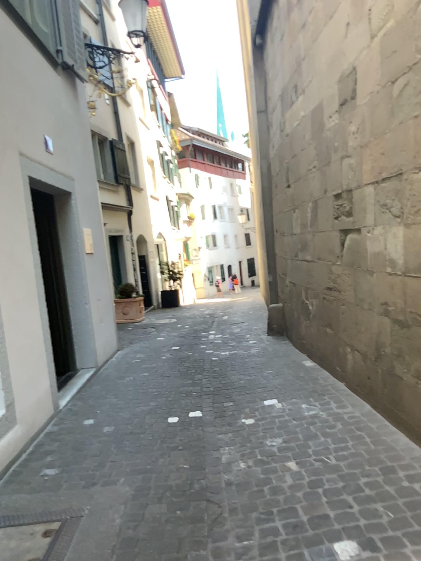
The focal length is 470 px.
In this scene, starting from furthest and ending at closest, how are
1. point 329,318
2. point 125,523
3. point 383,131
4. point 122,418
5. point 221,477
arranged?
point 329,318
point 122,418
point 383,131
point 221,477
point 125,523

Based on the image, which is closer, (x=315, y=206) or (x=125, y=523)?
(x=125, y=523)

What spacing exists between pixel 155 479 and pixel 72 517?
1.71 feet

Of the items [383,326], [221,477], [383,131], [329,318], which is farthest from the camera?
[329,318]

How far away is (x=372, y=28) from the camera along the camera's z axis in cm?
300

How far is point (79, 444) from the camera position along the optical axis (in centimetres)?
337

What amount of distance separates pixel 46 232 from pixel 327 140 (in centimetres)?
297

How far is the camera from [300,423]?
3359mm

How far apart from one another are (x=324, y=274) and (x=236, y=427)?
1.71 m

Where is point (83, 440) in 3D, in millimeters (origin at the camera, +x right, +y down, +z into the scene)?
(-944, 1193, 3445)

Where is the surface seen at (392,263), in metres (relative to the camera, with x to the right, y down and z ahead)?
(1.13, -0.10, 2.90)

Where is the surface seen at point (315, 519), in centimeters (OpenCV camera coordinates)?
(49, 113, 220)

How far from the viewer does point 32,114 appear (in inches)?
170

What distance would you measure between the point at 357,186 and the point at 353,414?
5.45 feet

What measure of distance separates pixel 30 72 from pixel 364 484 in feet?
14.2

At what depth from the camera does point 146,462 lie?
2996mm

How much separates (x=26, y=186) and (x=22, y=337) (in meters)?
1.26

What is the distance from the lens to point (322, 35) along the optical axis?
13.1 feet

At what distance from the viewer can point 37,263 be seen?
395 cm

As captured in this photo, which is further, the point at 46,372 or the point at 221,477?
the point at 46,372

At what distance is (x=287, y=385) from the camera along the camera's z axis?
14.1ft

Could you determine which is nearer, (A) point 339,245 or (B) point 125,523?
(B) point 125,523

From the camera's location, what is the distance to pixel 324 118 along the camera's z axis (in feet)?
13.3
